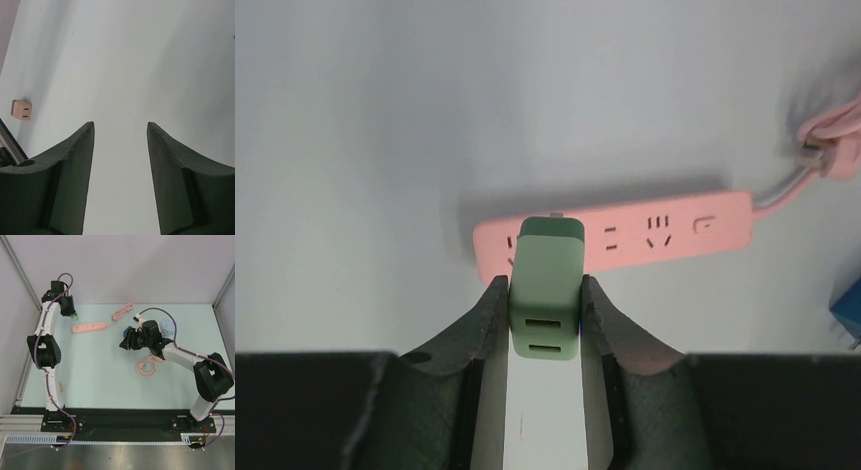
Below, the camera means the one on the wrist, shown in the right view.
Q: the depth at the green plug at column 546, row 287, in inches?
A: 5.0 in
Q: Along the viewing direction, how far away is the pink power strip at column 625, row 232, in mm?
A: 265 mm
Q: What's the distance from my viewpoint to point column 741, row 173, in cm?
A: 29.8 cm
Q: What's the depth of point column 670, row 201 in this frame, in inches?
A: 10.5 in
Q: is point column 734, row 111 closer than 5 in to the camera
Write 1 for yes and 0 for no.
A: 0
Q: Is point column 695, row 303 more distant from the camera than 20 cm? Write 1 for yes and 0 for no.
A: 1
